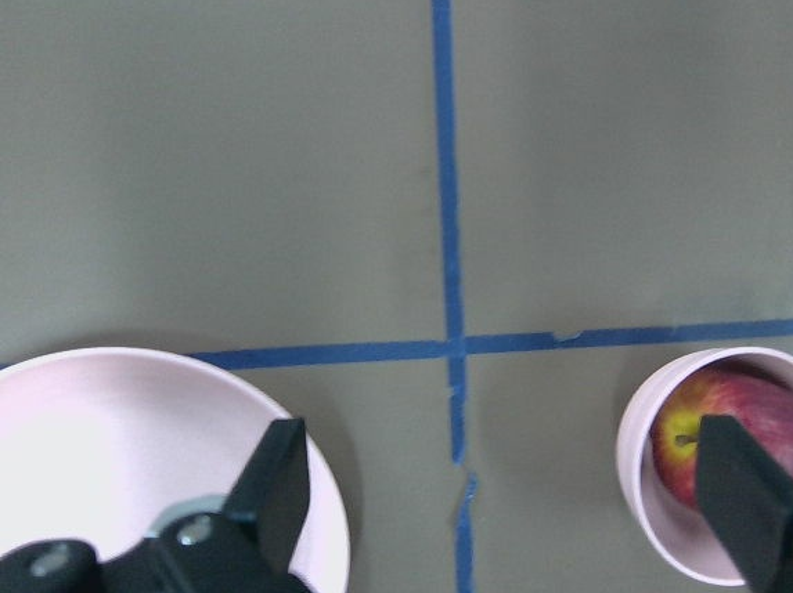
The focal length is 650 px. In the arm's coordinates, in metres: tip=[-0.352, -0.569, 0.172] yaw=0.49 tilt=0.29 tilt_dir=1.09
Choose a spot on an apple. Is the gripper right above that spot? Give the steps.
Apple: pixel (767, 408)
Spot straight below the gripper: (402, 344)
Gap right in the image ≈ 0.171 m
Gap up in the image ≈ -0.031 m
Image right, in the arm's axes = (cos(yaw), sin(yaw)) = (cos(0.49), sin(0.49)) = (0.882, 0.471)
Image up, in the arm's axes = (-sin(yaw), cos(yaw)) = (-0.471, 0.882)
Move = gap right × image right + gap up × image up = 0.171 × (0.882, 0.471) + (-0.031) × (-0.471, 0.882) = (0.165, 0.053) m
New position = tip + move = (-0.352, -0.569) + (0.165, 0.053) = (-0.187, -0.516) m
Length of the move = √(0.165² + 0.053²) = 0.173 m
Lined up (within 0.02 m)? 0.173 ≥ 0.02, so no
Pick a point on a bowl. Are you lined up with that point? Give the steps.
Bowl: pixel (678, 532)
Spot straight below the gripper: (402, 344)
Gap right in the image ≈ 0.137 m
Gap up in the image ≈ -0.098 m
Image right, in the arm's axes = (cos(yaw), sin(yaw)) = (cos(0.49), sin(0.49)) = (0.882, 0.471)
Image up, in the arm's axes = (-sin(yaw), cos(yaw)) = (-0.471, 0.882)
Move = gap right × image right + gap up × image up = 0.137 × (0.882, 0.471) + (-0.098) × (-0.471, 0.882) = (0.167, -0.022) m
New position = tip + move = (-0.352, -0.569) + (0.167, -0.022) = (-0.185, -0.591) m
Length of the move = √(0.167² + (-0.022)²) = 0.168 m
Lined up (within 0.02 m)? 0.168 ≥ 0.02, so no
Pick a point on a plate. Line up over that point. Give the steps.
Plate: pixel (118, 433)
Spot straight below the gripper: (402, 344)
Gap right in the image ≈ -0.133 m
Gap up in the image ≈ -0.035 m
Image right, in the arm's axes = (cos(yaw), sin(yaw)) = (cos(0.49), sin(0.49)) = (0.882, 0.471)
Image up, in the arm's axes = (-sin(yaw), cos(yaw)) = (-0.471, 0.882)
Move = gap right × image right + gap up × image up = -0.133 × (0.882, 0.471) + (-0.035) × (-0.471, 0.882) = (-0.101, -0.094) m
New position = tip + move = (-0.352, -0.569) + (-0.101, -0.094) = (-0.453, -0.663) m
Length of the move = √((-0.101)² + (-0.094)²) = 0.138 m
Lined up already (within 0.02 m)? 0.138 ≥ 0.02, so no
